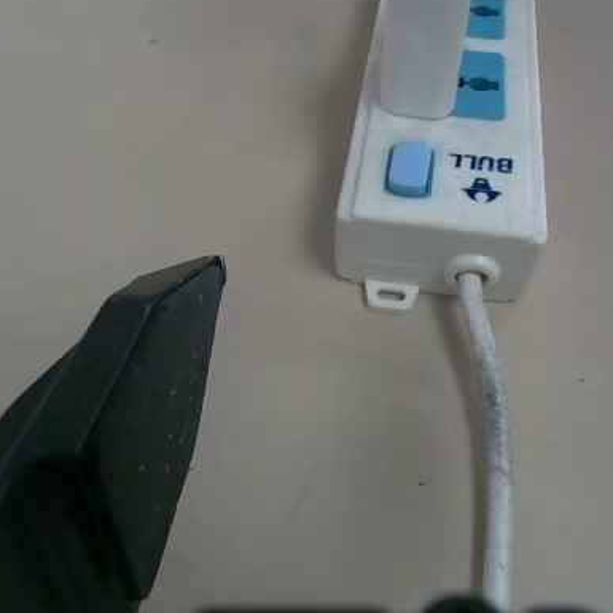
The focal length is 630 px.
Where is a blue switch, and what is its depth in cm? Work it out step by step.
Pixel: (411, 160)
Opposite edges: (387, 169), (432, 169)
Span in the image = 432 - 387 = 45 px
Actual span ≈ 1.2 cm
Distance from the camera = focal length * actual span / span in the image = 630 * 1.2 / 45 = 16.8 cm
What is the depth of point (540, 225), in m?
0.167
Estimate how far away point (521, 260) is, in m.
0.171
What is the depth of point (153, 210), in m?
0.200
